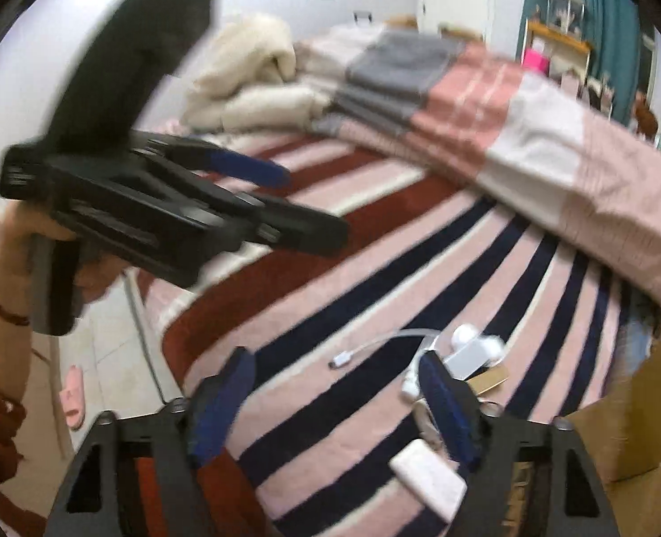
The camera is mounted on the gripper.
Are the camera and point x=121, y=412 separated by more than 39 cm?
Yes
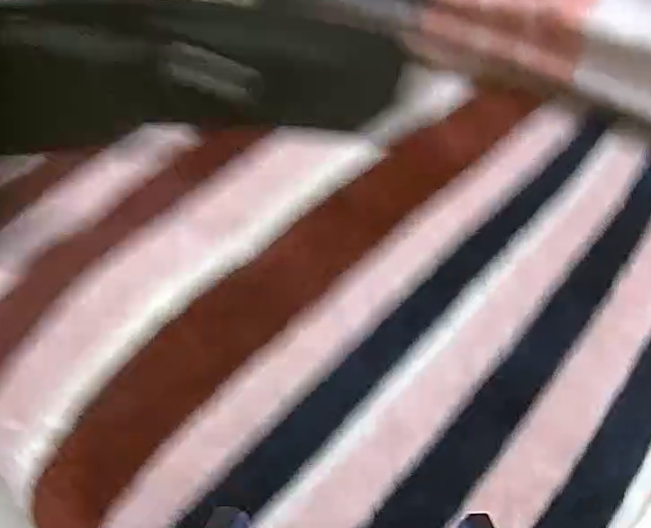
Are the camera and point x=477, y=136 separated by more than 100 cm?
No
